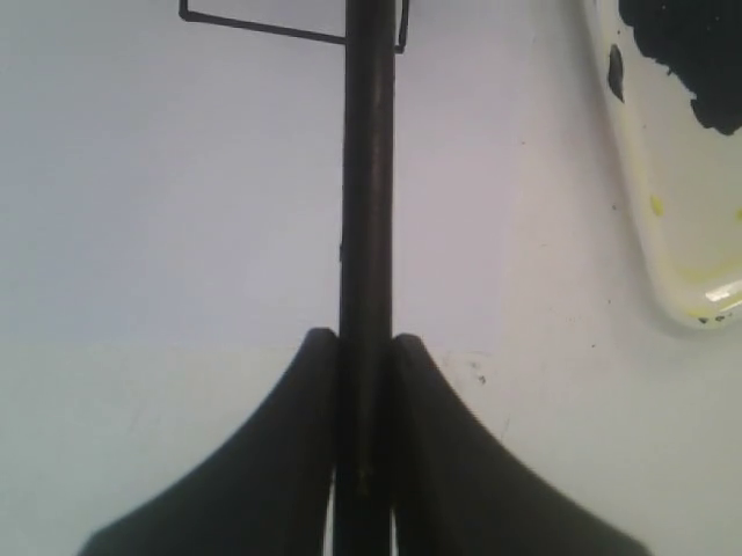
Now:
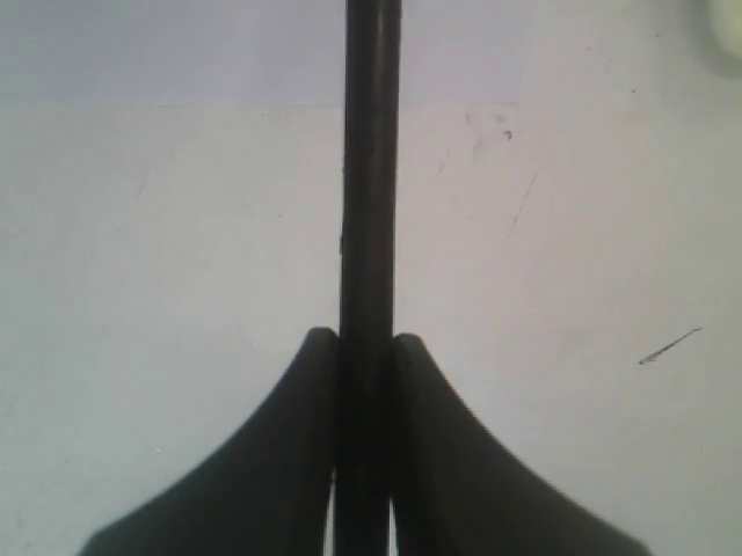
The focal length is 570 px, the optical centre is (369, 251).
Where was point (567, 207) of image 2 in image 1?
[539, 450]
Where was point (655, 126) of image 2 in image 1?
[615, 378]
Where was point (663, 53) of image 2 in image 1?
[617, 315]
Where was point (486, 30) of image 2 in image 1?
[461, 291]
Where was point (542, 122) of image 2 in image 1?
[512, 369]
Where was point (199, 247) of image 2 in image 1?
hidden
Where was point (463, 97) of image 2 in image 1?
[441, 346]
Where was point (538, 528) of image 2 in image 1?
on the gripper
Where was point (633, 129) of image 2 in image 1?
[595, 379]
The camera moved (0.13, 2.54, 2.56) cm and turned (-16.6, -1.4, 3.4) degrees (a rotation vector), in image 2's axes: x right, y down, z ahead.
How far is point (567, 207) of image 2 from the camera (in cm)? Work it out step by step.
Match in image 1: (539, 450)
Lens distortion: small
Without the rotation = (539, 450) rotated by (16.6, 1.4, -3.4) degrees = (551, 268)
Parallax in y = 268 − 207 = 61 px
Pixels from centre = 268 − 251 = 17 px
Depth = (focal length × move down − pixels from centre × move ahead) / parallax = (570 × 2.54 − 17 × 2.56) / 61 = (1447.8 − 43.52) / 61 = 1404.28 / 61 = 23.0 cm
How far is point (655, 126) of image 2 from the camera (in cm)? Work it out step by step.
Match in image 1: (615, 378)
Lens distortion: small
Without the rotation = (615, 378) rotated by (16.6, 1.4, -3.4) degrees = (629, 196)
Parallax in y = 196 − 126 = 70 px
Pixels from centre = 196 − 251 = -55 px
Depth = (focal length × move down − pixels from centre × move ahead) / parallax = (570 × 2.54 − (-55) × 2.56) / 70 = (1447.8 − (-140.8)) / 70 = 1588.6 / 70 = 22.7 cm
